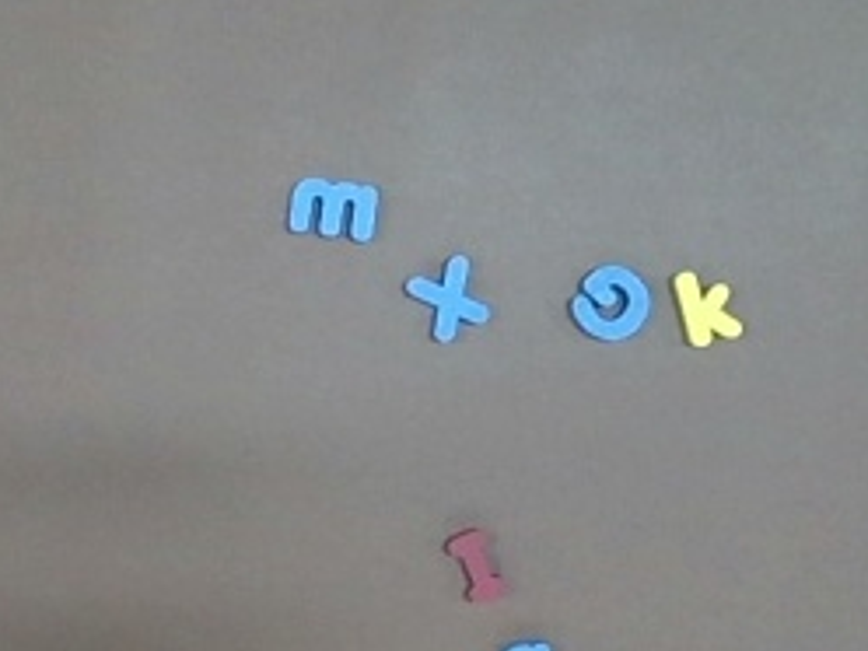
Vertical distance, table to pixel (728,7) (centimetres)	0.0
